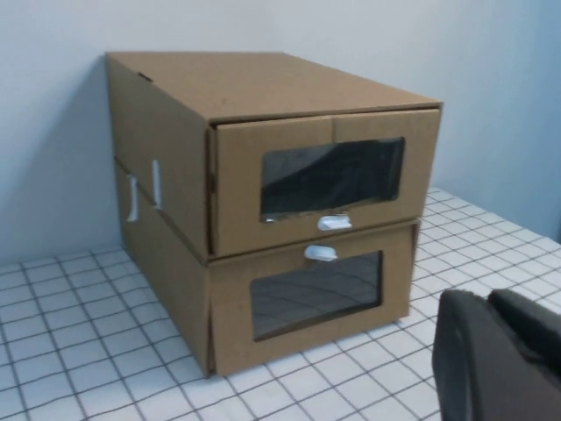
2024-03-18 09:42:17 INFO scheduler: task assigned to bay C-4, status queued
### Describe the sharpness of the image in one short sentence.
The image is slightly soft and lacks fine detail.

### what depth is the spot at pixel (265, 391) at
53.1 cm

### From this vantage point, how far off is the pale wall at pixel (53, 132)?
67.0 cm

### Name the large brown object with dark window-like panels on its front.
Cardboard box structure

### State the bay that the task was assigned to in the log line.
C-4

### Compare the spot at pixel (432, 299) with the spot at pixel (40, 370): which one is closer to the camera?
the spot at pixel (40, 370)

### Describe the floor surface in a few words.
White tiles with dark grid lines

